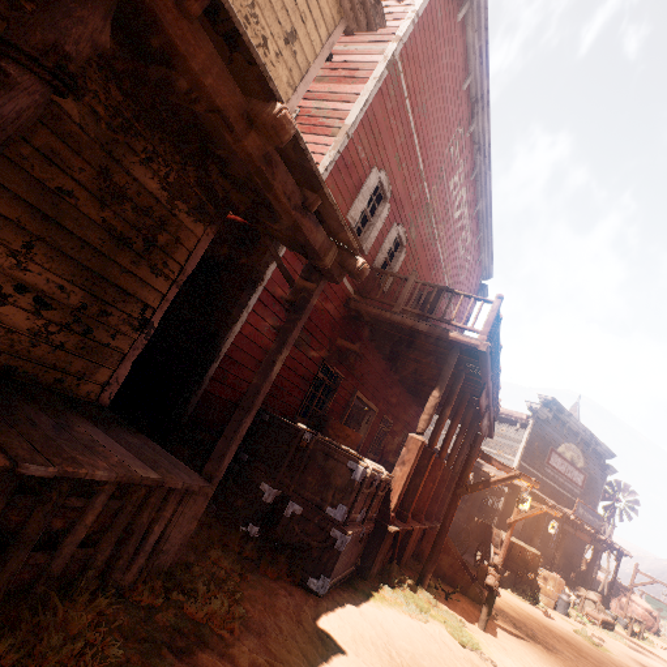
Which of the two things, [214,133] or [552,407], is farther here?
[552,407]

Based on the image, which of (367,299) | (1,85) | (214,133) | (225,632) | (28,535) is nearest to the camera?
(1,85)

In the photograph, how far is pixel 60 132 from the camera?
3.67 metres

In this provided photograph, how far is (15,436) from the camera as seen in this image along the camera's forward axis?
8.96 ft

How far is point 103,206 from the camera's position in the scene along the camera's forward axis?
423 centimetres

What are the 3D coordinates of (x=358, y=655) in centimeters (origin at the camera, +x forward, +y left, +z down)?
(476, -27, 352)

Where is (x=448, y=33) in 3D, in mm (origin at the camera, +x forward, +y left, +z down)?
(9638, -2730, -7160)

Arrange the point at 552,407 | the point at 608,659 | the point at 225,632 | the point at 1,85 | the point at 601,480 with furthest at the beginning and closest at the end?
the point at 601,480
the point at 552,407
the point at 608,659
the point at 225,632
the point at 1,85

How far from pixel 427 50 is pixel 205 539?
10397mm

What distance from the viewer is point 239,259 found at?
7.19 m

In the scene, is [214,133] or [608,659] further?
[608,659]

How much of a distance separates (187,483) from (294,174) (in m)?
2.89

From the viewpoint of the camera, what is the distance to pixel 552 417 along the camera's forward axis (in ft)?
77.0

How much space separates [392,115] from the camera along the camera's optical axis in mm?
8708

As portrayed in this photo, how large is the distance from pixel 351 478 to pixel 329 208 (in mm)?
3963

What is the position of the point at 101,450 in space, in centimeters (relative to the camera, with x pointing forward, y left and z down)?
(333, 184, 92)

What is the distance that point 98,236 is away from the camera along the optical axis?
169 inches

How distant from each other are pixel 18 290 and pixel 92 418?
54.6 inches

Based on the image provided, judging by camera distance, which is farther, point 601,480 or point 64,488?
point 601,480

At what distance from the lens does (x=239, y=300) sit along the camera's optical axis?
680 centimetres

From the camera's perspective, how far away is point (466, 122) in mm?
12532

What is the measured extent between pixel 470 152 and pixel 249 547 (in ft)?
43.6

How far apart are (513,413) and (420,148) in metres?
18.5
